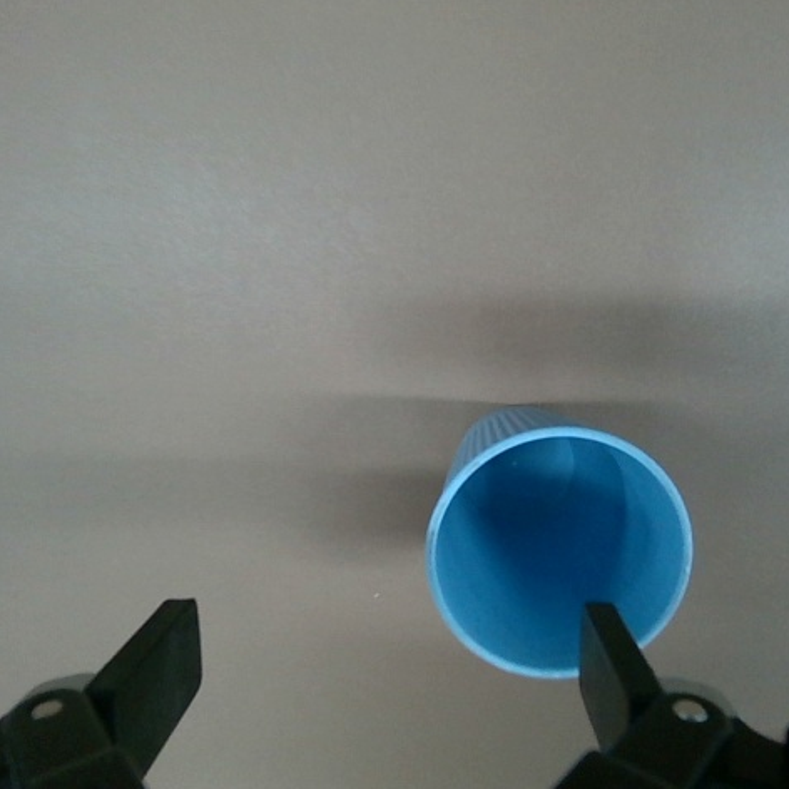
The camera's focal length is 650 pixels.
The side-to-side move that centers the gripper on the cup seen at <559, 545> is 0.06m to the right.
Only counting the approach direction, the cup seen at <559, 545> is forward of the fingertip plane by 0.11m.
